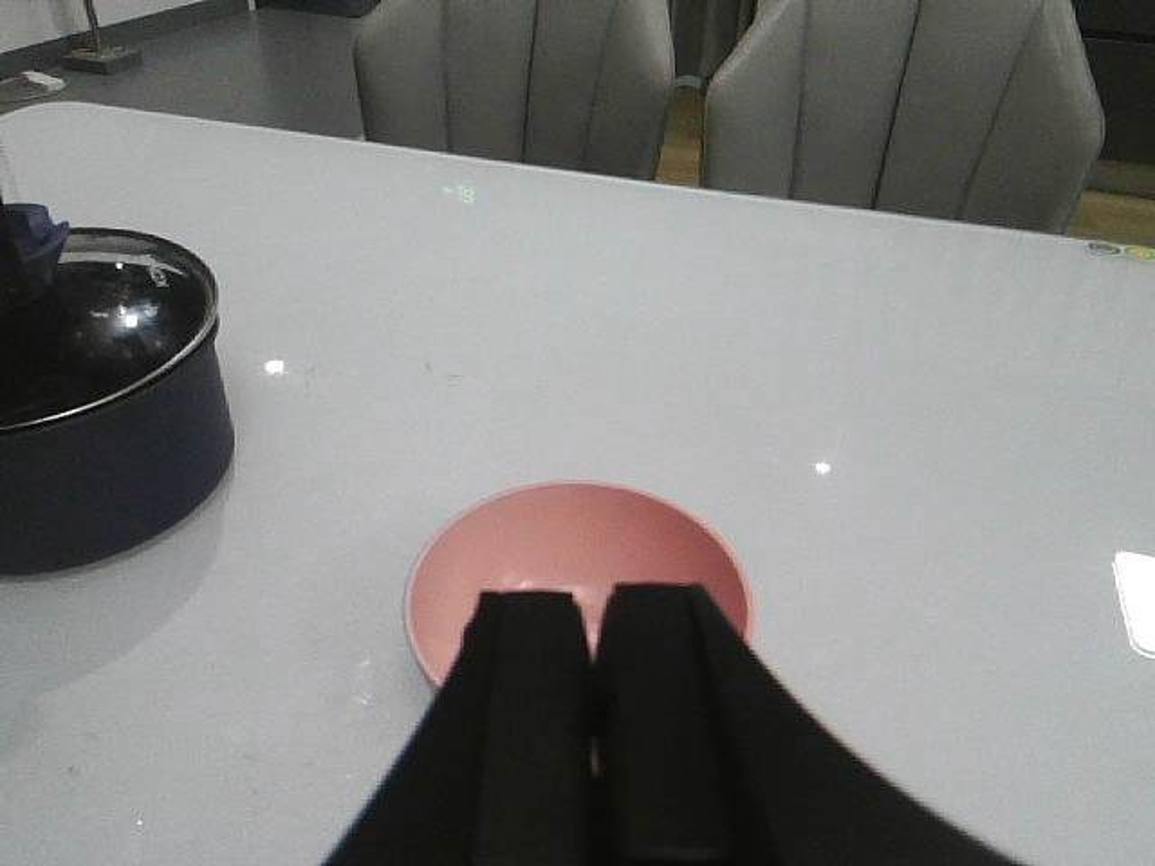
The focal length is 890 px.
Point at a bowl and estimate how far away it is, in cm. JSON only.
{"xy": [580, 540], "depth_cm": 40.5}
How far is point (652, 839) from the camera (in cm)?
7.0
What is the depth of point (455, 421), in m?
0.539
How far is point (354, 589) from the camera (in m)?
0.424
